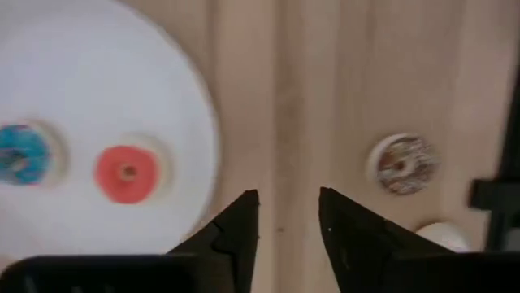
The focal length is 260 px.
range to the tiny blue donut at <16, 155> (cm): 18.5
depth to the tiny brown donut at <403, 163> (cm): 19.9
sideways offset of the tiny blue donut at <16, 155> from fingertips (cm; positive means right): -18.4
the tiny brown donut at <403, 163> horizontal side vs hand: right
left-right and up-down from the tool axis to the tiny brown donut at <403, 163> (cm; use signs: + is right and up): (9.7, -2.3)
